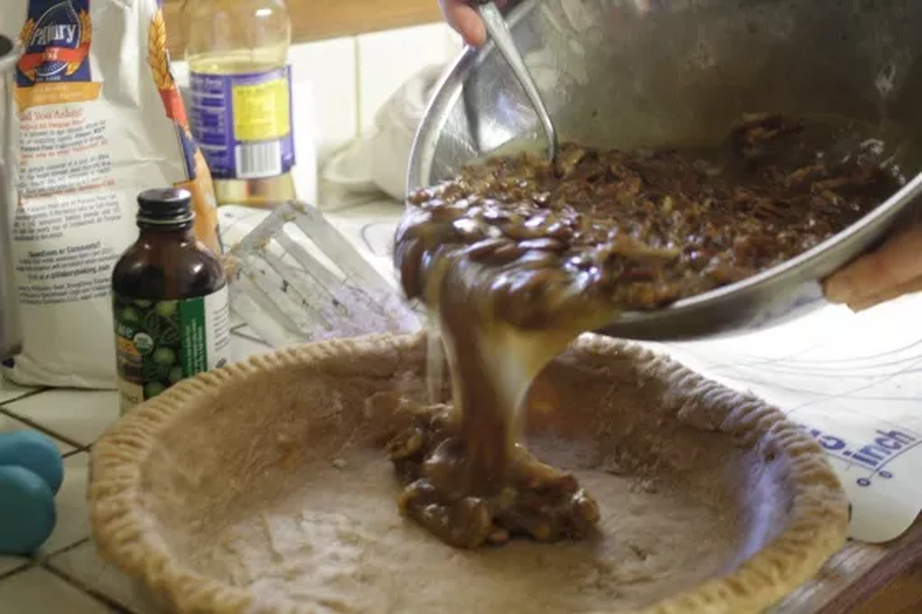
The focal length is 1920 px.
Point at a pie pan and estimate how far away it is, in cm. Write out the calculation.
Position in the image: (339, 527)
Edge pixels: (89, 488), (847, 507)
Apparent size = √((847 - 89)² + (507 - 488)²) = 758 px
Actual size ≈ 29.8 cm
Distance from the camera = focal length · actual size / apparent size = 1920 · 29.8 / 758 = 75.5 cm
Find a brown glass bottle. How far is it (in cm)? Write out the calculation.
Position in the image: (167, 302)
Edge pixels: (160, 392), (173, 188)
Apparent size = √((173 - 160)² + (392 - 188)²) = 204 px
Actual size ≈ 8.5 cm
Distance from the camera = focal length · actual size / apparent size = 1920 · 8.5 / 204 = 80.0 cm
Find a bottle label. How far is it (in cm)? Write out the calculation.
Position in the image: (167, 343)
Edge pixels: (117, 369), (228, 310)
Apparent size = √((228 - 117)² + (369 - 310)²) = 126 px
Actual size ≈ 5.2 cm
Distance from the camera = focal length · actual size / apparent size = 1920 · 5.2 / 126 = 79.2 cm
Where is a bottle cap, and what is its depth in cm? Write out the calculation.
Position in the image: (165, 206)
Edge pixels: (139, 208), (191, 206)
Apparent size = √((191 - 139)² + (208 - 206)²) = 52 px
Actual size ≈ 2.2 cm
Distance from the camera = focal length · actual size / apparent size = 1920 · 2.2 / 52 = 81.2 cm
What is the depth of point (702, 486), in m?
0.780
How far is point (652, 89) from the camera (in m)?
0.810
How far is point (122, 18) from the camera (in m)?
0.854
